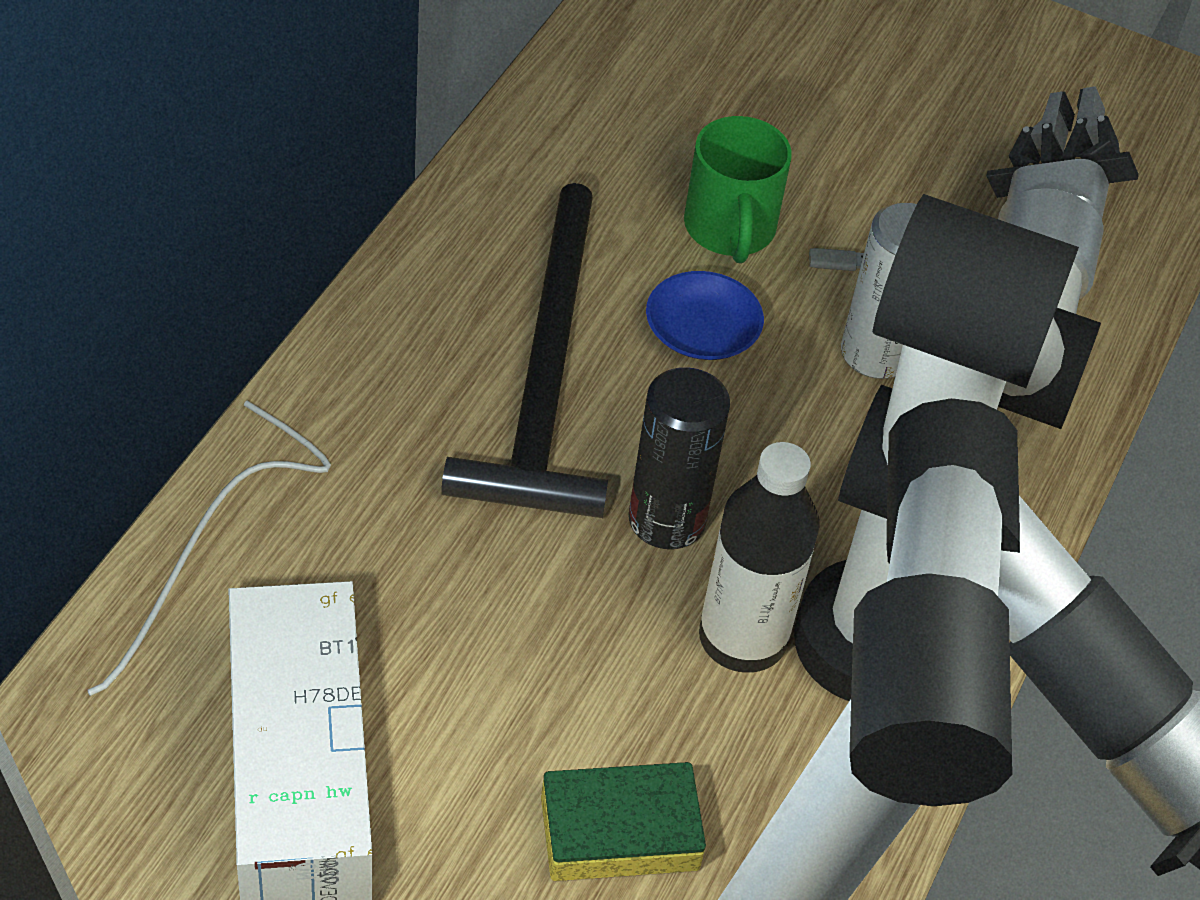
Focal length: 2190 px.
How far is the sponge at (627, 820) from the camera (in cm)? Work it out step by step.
Real span ≈ 9.5 cm
Opposite edges: (544, 826), (700, 815)
Apparent span = √((700 - 544)² + (826 - 815)²) = 156 px
Distance = focal length × real span / apparent span = 2190 × 9.5 / 156 = 133.4 cm
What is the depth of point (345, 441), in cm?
150.8
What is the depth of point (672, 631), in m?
1.43
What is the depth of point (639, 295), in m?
1.62
